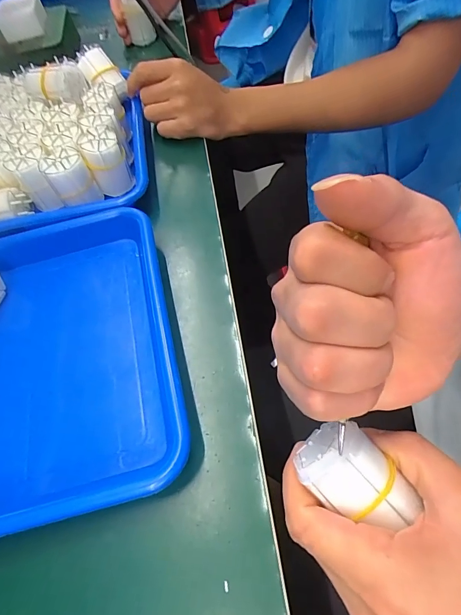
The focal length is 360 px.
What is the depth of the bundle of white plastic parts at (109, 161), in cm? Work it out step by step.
Opposite edges: (88, 130), (121, 195)
Physical size: about 7.4 cm
Apparent size = sqrt((121 - 88)^2 + (195 - 130)^2) = 73 px
Distance from the camera = focal length * physical size / apparent size = 360 * 7.4 / 73 = 36.5 cm
